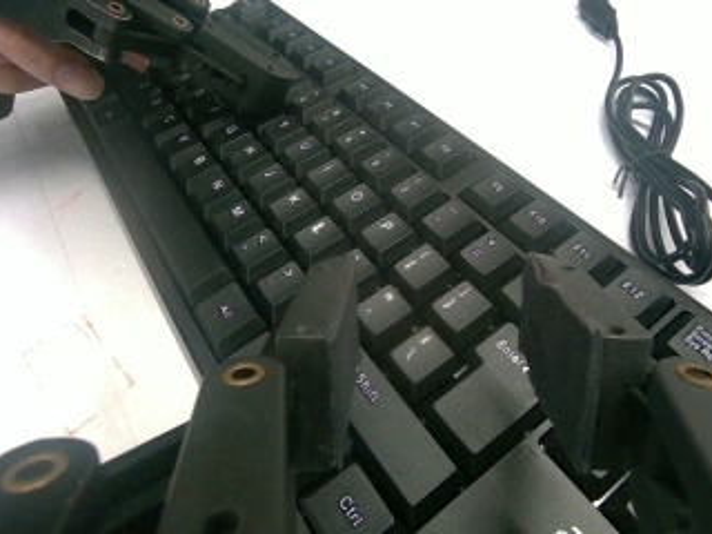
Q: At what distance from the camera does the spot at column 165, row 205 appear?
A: around 19.2 cm
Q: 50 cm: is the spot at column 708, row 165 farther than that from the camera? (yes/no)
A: no
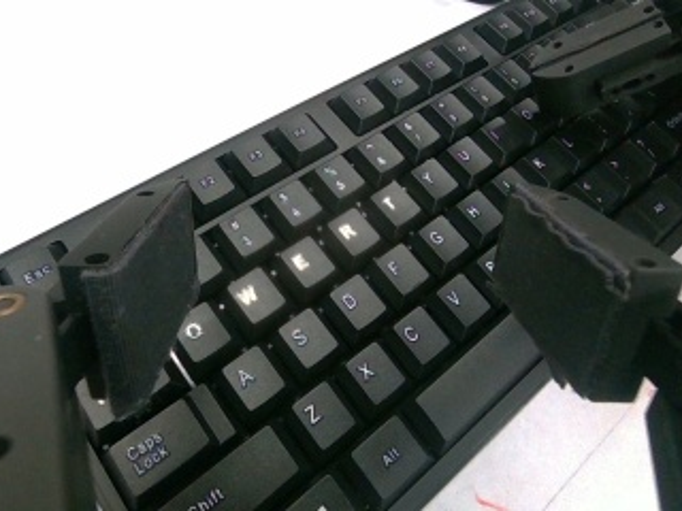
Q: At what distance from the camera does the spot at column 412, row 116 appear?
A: around 17.9 cm
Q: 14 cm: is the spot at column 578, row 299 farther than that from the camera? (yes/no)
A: no
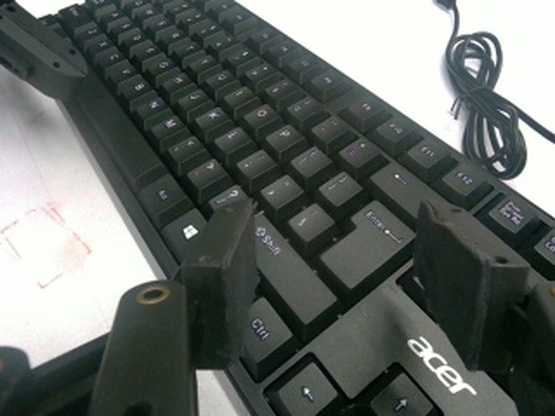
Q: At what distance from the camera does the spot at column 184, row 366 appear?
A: around 5.4 cm
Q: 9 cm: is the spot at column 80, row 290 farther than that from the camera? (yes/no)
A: yes
